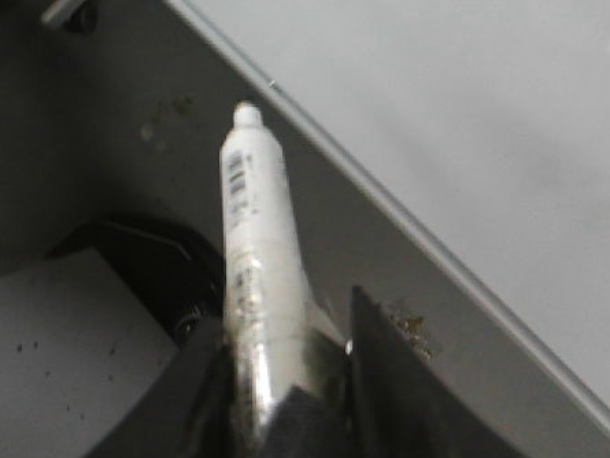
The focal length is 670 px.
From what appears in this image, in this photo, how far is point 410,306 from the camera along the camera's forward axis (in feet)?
3.55

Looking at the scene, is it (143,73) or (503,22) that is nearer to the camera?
(503,22)

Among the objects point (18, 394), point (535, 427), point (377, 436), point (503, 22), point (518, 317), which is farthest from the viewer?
point (535, 427)

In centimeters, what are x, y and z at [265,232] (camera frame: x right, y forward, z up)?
(-0.8, 13.5, -0.1)

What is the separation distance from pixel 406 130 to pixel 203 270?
72.6 centimetres

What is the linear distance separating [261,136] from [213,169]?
1.02 meters

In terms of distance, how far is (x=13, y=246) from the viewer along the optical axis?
3.985 feet

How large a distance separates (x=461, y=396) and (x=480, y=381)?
37 millimetres

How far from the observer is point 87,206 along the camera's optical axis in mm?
1199

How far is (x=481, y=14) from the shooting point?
27.5cm

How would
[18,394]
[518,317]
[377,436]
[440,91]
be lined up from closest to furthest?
[377,436] < [440,91] < [518,317] < [18,394]

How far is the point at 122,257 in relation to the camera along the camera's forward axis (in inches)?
40.09

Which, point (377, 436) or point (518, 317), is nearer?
point (377, 436)

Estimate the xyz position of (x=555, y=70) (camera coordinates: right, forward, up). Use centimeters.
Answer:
(9.8, 26.7, 6.2)

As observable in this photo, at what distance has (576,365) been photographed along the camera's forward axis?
0.36 m

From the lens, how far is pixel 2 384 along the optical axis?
0.66 m

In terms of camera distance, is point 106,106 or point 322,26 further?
point 106,106

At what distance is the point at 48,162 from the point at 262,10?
37.50 inches

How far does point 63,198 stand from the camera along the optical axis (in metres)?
1.21

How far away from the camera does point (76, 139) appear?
1.22m

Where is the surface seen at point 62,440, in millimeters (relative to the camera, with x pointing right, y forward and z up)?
(-233, 660, -202)

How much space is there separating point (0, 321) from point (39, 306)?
0.202 feet

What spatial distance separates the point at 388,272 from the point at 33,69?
2.490 ft
